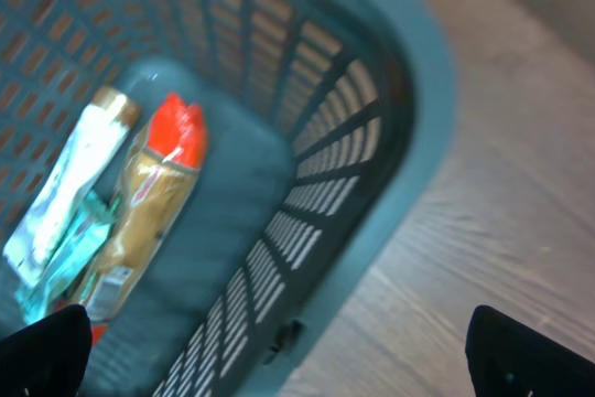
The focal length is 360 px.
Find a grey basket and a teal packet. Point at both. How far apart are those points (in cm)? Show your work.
Grey basket: at (317, 77), depth ~ 24.4 cm
Teal packet: at (85, 238), depth ~ 34.9 cm
Difference in the image plane ~ 24.6 cm
Depth difference = 34.9 - 24.4 = 10.5 cm
Distance = sqrt(difference in the image plane**2 + depth difference**2) = sqrt(24.6**2 + 10.5**2) = 26.7 cm
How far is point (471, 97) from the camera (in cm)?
44.9
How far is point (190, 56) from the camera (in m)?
0.360
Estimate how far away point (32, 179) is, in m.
0.362
